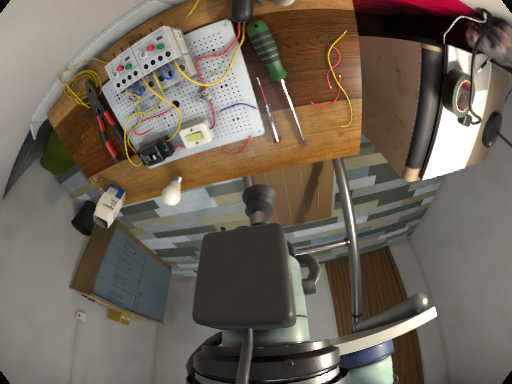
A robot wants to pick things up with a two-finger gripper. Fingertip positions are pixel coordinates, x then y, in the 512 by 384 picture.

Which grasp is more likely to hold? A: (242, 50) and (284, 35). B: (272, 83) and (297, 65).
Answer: A

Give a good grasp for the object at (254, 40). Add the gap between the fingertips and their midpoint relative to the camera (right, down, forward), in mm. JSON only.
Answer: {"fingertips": [[252, 55], [281, 44]], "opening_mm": 55, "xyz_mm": [19, -242, 257]}

